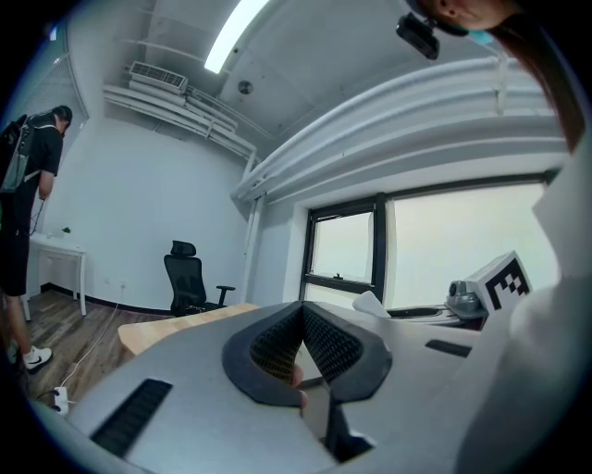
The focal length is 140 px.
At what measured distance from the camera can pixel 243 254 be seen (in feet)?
6.43

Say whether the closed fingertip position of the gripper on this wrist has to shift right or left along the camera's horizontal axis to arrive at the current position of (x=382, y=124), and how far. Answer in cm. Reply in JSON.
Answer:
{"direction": "right", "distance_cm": 54.8}

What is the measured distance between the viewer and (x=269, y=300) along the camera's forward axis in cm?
165.2

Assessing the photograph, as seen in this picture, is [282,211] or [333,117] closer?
[333,117]

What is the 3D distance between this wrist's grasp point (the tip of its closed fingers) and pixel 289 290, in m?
1.55

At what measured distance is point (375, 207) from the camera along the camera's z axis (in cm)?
120.9

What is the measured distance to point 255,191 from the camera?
1.85 m

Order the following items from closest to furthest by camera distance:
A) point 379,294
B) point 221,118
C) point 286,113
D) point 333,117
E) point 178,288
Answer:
point 333,117 < point 379,294 < point 178,288 < point 221,118 < point 286,113

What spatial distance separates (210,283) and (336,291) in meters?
1.80

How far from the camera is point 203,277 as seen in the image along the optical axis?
1792mm

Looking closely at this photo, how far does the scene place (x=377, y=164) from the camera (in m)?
1.01

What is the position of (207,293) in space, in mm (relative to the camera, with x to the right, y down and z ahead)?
(-1376, 889, 1805)

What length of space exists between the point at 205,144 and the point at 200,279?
210.1 centimetres

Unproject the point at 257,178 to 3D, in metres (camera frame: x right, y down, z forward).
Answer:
(-0.487, -0.680, 1.556)

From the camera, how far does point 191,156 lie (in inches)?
66.15

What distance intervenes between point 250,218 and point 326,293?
4.971 feet

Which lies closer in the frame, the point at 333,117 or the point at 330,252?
the point at 333,117

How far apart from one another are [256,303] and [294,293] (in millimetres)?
673

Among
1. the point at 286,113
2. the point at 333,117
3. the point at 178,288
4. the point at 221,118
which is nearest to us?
the point at 333,117

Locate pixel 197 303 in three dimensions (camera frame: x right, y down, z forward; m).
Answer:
(-1.171, 0.788, 1.316)

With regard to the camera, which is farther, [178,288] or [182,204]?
[182,204]

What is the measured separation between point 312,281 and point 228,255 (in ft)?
4.59

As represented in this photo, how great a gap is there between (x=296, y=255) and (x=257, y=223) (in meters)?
0.76

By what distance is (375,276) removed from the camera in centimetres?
109.0

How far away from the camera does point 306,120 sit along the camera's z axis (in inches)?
66.43

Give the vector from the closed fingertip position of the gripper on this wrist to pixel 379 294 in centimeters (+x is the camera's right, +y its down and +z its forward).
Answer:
(66.3, 44.1, 90.1)

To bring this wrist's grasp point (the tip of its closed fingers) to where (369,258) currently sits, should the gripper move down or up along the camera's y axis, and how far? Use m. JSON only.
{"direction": "down", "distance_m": 0.168}
